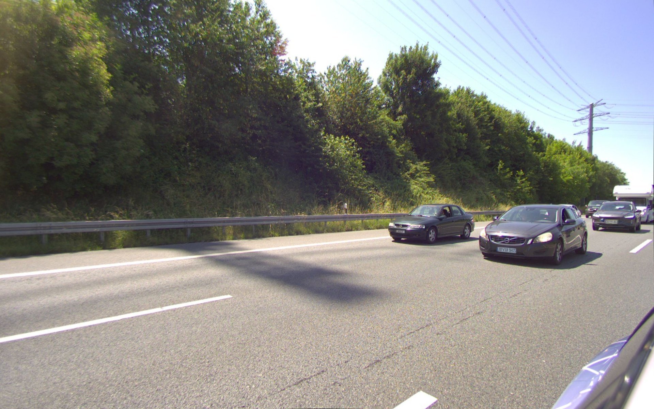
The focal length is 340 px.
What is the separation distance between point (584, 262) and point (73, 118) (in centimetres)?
1703

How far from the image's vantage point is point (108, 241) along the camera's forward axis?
1035 cm

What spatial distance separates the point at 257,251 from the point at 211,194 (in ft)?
26.7

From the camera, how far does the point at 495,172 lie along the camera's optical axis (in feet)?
154

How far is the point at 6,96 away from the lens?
10201 millimetres

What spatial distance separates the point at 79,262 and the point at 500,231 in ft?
34.2

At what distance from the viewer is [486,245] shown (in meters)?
8.69

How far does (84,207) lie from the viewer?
1321 cm

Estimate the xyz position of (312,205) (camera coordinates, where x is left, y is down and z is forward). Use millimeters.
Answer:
(613, 253, 20310)

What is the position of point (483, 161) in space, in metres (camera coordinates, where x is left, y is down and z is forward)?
(-21.19, -4.92, 44.62)

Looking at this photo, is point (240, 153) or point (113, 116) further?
point (240, 153)

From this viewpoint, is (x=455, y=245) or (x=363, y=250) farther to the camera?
(x=455, y=245)

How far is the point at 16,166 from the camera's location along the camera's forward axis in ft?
39.3

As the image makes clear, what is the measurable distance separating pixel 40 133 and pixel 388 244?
12.7 m

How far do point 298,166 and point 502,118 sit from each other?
40771 mm

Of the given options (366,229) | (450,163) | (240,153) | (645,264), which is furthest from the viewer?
(450,163)

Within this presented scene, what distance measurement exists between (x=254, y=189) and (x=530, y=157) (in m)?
46.0

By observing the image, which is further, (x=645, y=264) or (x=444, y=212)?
(x=444, y=212)

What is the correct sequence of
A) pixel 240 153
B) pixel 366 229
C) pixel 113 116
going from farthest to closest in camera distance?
1. pixel 240 153
2. pixel 366 229
3. pixel 113 116

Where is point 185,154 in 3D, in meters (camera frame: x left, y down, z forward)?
(7.50, -2.44, 18.50)

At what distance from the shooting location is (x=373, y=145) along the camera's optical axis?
99.0 feet

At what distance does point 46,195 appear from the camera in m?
13.1

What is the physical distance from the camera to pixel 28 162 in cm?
1176
